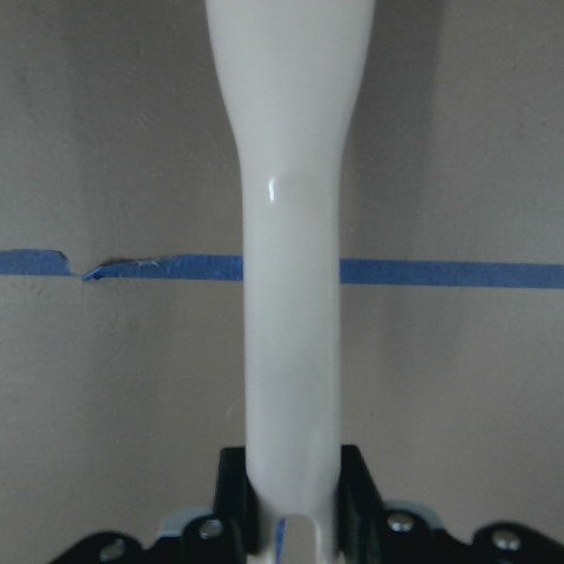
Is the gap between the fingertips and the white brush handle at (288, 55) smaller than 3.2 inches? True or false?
false
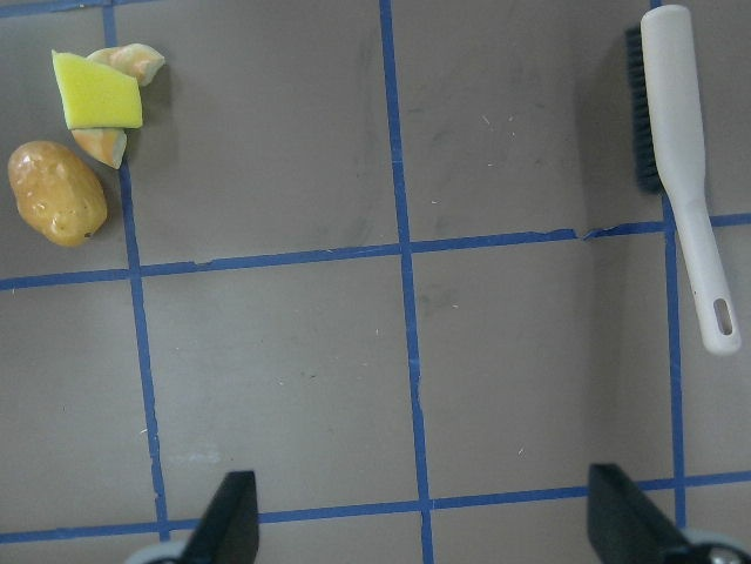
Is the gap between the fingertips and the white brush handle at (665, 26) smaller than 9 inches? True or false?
false
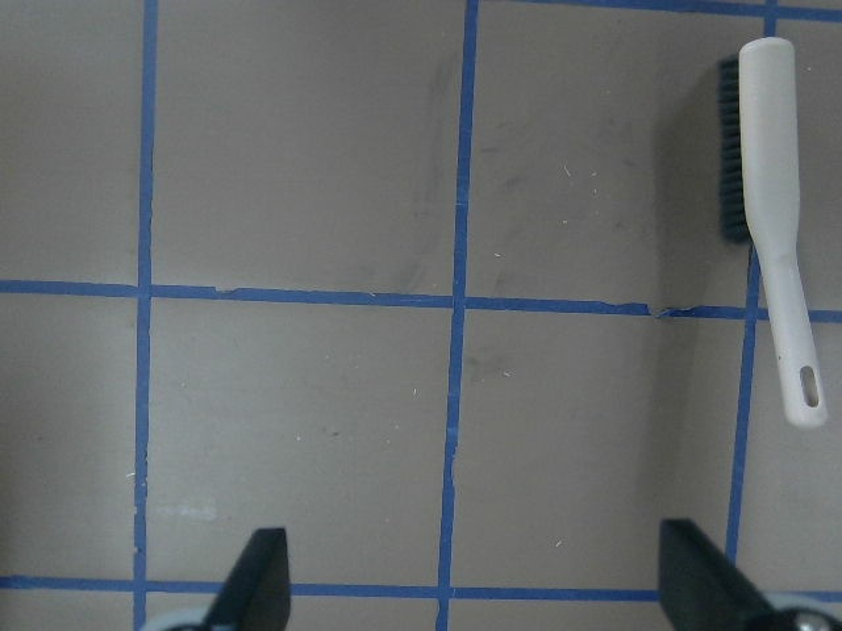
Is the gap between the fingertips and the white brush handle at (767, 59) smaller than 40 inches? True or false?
true
